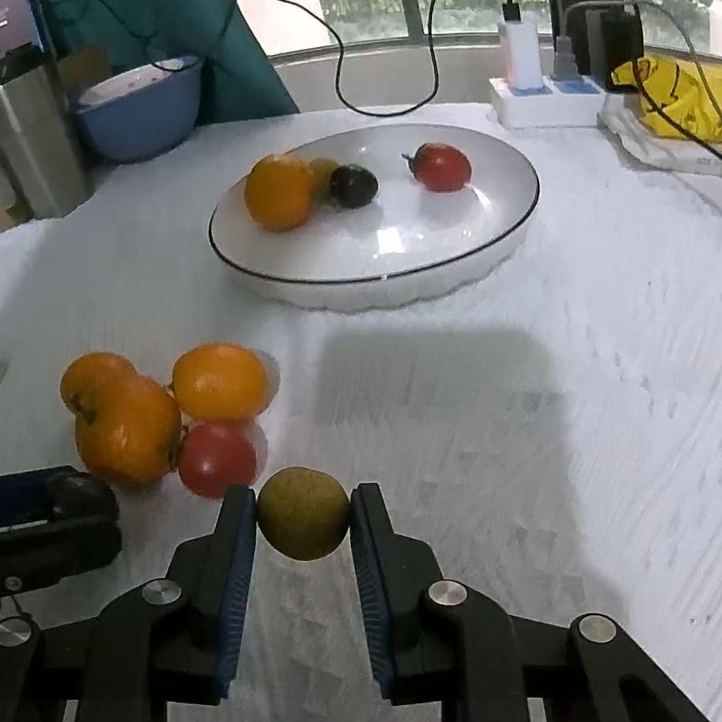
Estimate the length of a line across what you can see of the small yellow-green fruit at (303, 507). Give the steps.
Actual size ≈ 2.3 cm
Edges: (303, 467), (303, 560)
Apparent size = 560 - 467 = 93 px
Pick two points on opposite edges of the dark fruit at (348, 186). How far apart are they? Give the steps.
Actual size ≈ 3.0 cm
Edges: (326, 186), (378, 186)
Apparent size = 378 - 326 = 52 px
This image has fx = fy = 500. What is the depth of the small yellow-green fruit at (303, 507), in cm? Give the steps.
Depth = focal length × actual size / apparent size = 500 × 2.3 / 93 = 12.4 cm
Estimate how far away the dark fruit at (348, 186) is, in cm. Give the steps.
Depth = focal length × actual size / apparent size = 500 × 3.0 / 52 = 28.8 cm
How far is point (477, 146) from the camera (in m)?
0.264
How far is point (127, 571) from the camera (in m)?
0.160
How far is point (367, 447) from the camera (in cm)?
17.3
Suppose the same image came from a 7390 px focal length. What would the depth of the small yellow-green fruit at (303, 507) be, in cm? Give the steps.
Depth = focal length × actual size / apparent size = 7390 × 2.3 / 93 = 182.8 cm
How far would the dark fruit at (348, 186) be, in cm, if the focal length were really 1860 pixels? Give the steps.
Depth = focal length × actual size / apparent size = 1860 × 3.0 / 52 = 107.3 cm
